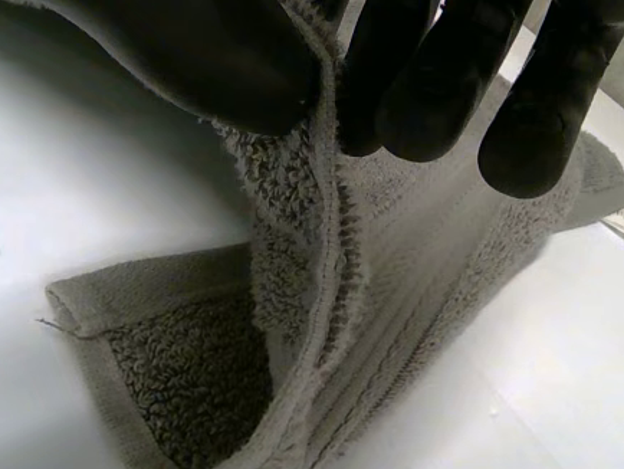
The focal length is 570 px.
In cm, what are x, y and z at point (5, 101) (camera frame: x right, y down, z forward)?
(-10.0, -4.3, 18.7)

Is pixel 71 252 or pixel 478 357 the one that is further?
pixel 478 357

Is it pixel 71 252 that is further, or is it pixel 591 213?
pixel 591 213

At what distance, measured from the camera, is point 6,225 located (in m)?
0.156

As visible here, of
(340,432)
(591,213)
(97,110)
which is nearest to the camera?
(340,432)

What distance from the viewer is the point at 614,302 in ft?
0.900

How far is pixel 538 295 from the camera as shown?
0.812 ft

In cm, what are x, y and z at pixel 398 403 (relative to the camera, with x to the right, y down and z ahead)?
(2.7, 5.1, 17.4)

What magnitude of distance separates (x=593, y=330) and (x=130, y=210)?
0.201m

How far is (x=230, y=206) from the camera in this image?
7.72 inches

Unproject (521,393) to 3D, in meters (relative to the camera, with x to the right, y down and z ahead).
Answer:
(0.074, 0.056, 0.200)

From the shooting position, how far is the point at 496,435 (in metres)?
0.182

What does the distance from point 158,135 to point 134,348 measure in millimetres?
89

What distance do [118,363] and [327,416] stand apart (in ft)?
0.186

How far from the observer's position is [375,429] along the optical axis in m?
0.164

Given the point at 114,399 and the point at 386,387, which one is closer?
the point at 114,399

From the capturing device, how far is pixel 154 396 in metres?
0.139

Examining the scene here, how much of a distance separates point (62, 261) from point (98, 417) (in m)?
0.046

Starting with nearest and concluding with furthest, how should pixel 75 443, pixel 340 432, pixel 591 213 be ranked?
pixel 75 443 → pixel 340 432 → pixel 591 213

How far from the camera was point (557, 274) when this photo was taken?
26.8cm

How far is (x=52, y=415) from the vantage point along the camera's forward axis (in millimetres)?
128

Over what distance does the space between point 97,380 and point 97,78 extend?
123 mm

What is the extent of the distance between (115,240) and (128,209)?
0.046 ft
